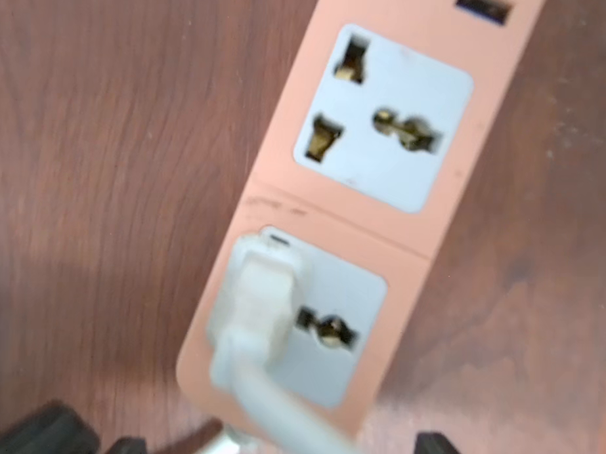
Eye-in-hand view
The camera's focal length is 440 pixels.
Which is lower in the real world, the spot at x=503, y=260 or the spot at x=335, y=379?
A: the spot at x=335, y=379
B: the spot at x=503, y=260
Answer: B
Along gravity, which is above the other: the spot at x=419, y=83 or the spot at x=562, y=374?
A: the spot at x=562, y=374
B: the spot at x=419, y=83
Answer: B
